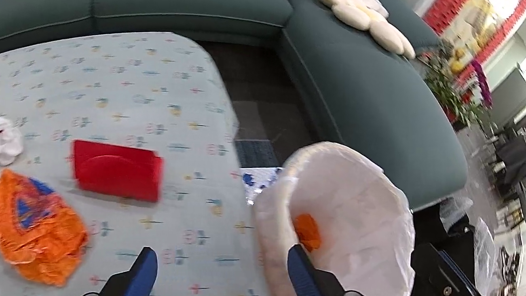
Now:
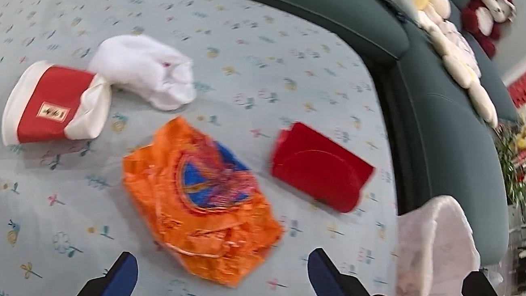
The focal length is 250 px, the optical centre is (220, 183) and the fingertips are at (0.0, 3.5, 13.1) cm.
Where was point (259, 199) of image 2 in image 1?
[64, 212]
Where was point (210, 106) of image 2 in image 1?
[36, 150]
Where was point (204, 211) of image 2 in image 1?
[25, 231]
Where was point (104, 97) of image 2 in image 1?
out of view
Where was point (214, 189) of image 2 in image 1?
[34, 213]
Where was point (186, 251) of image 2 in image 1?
[14, 262]
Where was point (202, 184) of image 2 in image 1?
[29, 212]
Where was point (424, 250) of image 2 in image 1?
[278, 214]
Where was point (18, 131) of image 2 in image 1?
out of view
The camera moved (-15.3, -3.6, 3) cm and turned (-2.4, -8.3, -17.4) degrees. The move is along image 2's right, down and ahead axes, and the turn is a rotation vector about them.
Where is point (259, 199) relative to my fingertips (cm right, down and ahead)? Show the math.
Match in image 1: (64, 212)
Lens distortion: too large to triangulate
Depth ≈ 19.9 cm
Right of the camera = (x − centre x) × depth / focal length = (259 − 220) × 19.9 / 250 = 3.1 cm
Down from the camera = (y − centre y) × depth / focal length = (199 − 183) × 19.9 / 250 = 1.3 cm
From the fingertips = (right, down, depth) − fingertips = (3.1, 1.3, 19.9) − (0.0, 3.5, 13.1) = (3.1, -2.2, 6.8) cm
Is that point where the fingertips would close? no
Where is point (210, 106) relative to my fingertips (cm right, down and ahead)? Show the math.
Match in image 1: (36, 150)
Lens distortion: too large to triangulate
Depth ≈ 23.4 cm
Right of the camera ≈ -1.0 cm
Down from the camera ≈ -7.5 cm
From the fingertips = (right, down, depth) − fingertips = (-1.0, -7.5, 23.4) − (0.0, 3.5, 13.1) = (-1.0, -11.0, 10.3) cm
Is that point where the fingertips would close? no
